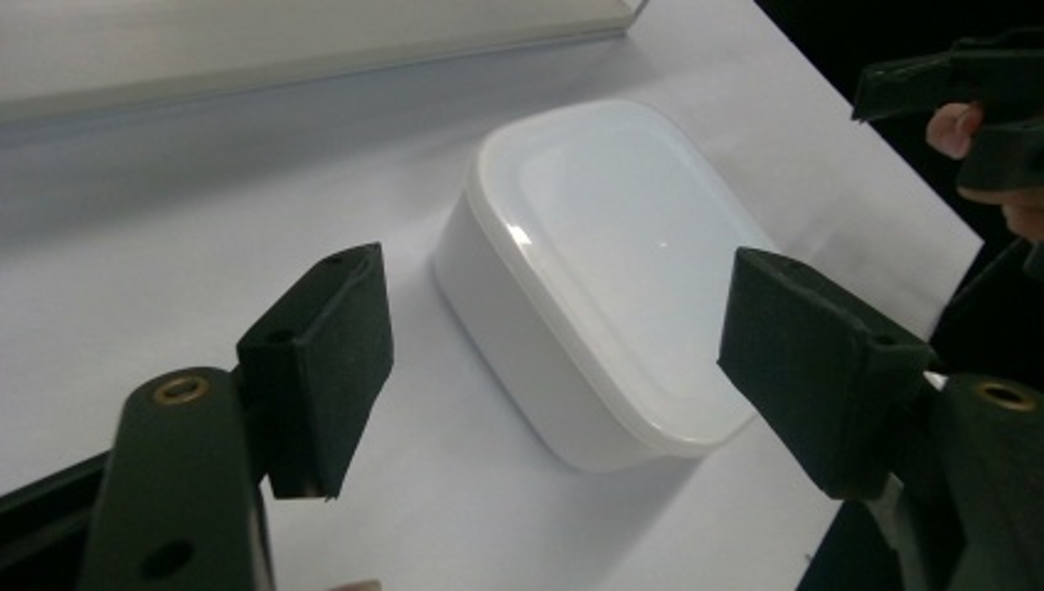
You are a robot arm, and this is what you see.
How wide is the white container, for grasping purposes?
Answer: roughly 11.8 centimetres
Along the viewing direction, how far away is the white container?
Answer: The camera is 17.8 centimetres from the white container.
